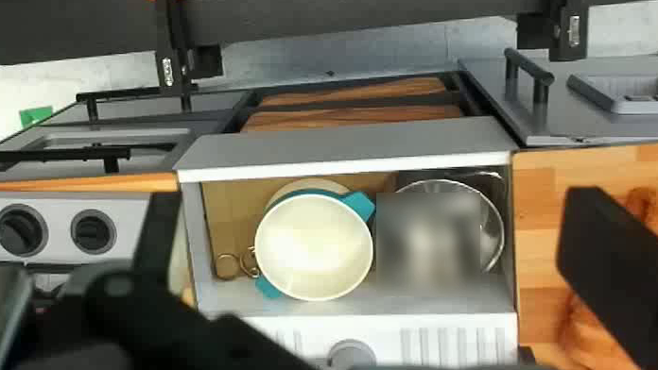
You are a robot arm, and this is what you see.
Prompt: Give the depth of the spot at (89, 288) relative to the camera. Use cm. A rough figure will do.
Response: 11

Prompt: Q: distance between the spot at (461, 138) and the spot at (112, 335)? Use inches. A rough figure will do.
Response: 27

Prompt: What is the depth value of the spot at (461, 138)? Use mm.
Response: 752

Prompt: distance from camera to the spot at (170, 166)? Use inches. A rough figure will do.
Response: 29

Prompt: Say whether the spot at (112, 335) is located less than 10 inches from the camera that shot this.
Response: yes

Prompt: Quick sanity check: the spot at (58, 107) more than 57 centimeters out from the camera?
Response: yes

